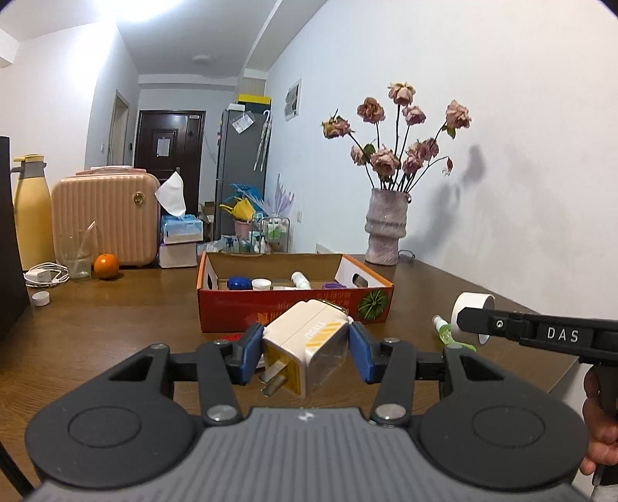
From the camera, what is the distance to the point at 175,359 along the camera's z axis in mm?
93

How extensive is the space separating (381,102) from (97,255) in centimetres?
128.7

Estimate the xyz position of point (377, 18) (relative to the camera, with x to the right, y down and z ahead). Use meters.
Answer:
(0.374, -1.277, 1.107)

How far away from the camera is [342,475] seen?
40mm

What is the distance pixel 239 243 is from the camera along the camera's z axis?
2.911m

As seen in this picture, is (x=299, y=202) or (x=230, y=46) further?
(x=230, y=46)

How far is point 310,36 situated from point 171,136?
10.272 ft

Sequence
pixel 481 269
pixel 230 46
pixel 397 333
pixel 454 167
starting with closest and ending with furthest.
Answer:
pixel 397 333
pixel 481 269
pixel 454 167
pixel 230 46

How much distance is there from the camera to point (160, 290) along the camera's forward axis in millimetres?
538

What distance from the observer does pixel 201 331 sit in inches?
16.10

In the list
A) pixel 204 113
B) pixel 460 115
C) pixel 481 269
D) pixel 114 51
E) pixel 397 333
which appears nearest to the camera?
pixel 397 333

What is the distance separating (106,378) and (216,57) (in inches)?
169.63

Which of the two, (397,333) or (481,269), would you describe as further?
(481,269)

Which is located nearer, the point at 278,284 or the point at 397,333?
the point at 397,333

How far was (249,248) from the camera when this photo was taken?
259.4cm

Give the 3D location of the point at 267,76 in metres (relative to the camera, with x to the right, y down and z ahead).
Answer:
(-0.544, -2.426, 3.291)

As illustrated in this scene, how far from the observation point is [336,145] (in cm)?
164.2

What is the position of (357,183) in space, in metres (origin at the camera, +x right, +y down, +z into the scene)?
(0.255, -0.384, 1.444)

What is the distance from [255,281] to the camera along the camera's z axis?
1.965ft

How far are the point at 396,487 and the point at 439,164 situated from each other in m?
1.041

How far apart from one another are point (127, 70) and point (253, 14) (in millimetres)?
1956

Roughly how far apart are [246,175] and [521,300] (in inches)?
118.28

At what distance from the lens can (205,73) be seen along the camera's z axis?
3.662m
